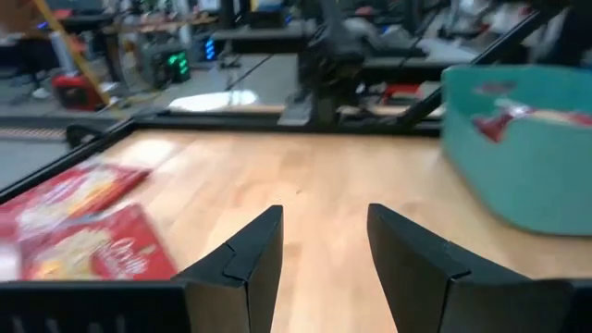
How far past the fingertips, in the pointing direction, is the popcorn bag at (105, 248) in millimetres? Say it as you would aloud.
One hundred thirty-one millimetres.
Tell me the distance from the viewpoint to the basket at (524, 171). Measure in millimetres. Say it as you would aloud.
Two hundred sixty-nine millimetres.
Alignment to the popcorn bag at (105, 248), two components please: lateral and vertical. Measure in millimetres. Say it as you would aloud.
One hundred eighty-five millimetres left, one hundred three millimetres down.
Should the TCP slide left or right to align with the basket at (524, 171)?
Right.
